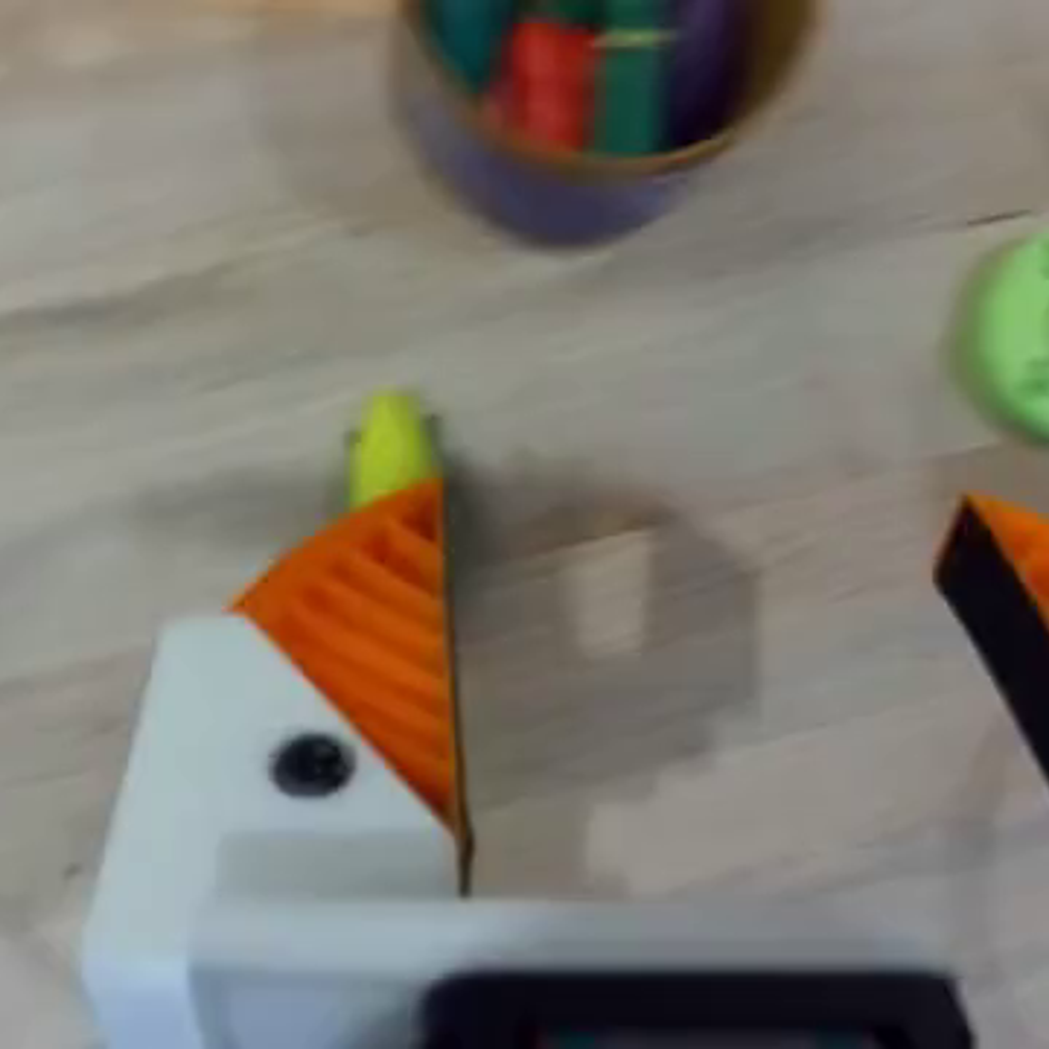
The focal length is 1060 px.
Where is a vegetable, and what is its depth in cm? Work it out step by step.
Position in the image: (391, 453)
Edge pixels: (348, 450), (438, 450)
Size in the image = 438 - 348 = 90 px
Physical size ≈ 3.5 cm
Depth = focal length × physical size / size in the image = 1060 × 3.5 / 90 = 41.2 cm
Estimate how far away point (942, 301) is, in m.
0.45
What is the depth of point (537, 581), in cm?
42.0
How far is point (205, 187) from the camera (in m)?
0.44
